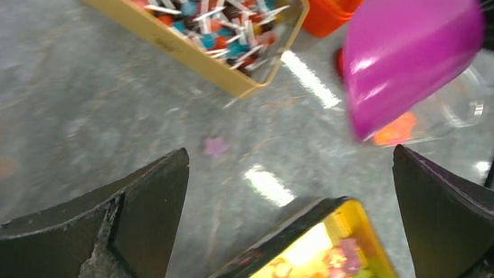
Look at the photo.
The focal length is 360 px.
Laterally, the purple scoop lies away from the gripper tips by 2.0 in right.
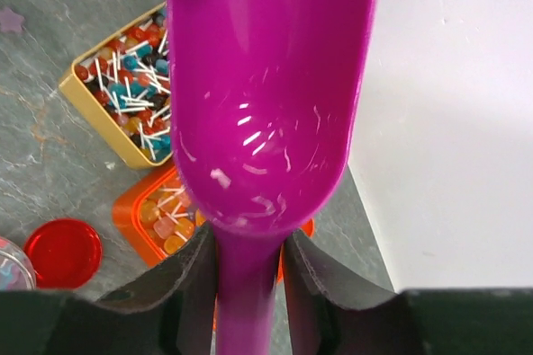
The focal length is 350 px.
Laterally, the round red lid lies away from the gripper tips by 6.7 in left.
